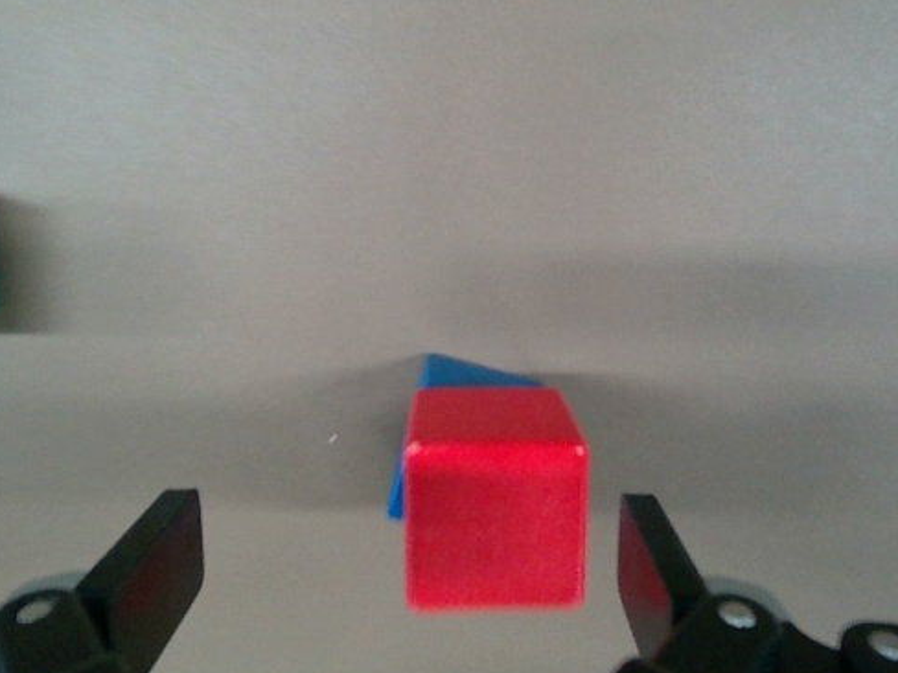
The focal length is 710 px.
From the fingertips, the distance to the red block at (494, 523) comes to 3.4 cm.
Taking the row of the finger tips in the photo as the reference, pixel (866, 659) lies below it.
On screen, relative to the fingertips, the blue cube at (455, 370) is higher.
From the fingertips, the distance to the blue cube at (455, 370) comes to 11.7 cm.
